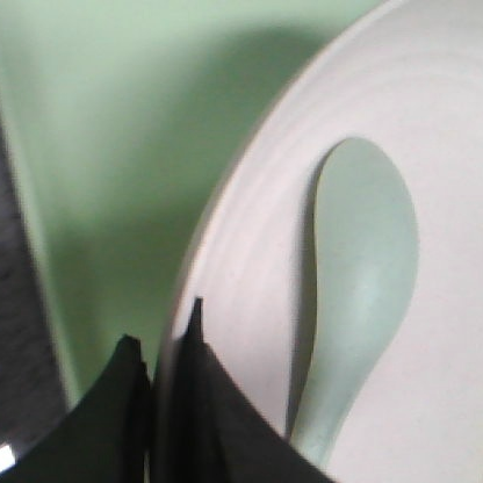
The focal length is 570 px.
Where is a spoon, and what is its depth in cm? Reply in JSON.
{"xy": [363, 211], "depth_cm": 17.1}
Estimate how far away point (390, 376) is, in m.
0.196
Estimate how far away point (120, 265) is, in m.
0.193
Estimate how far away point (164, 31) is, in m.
0.209
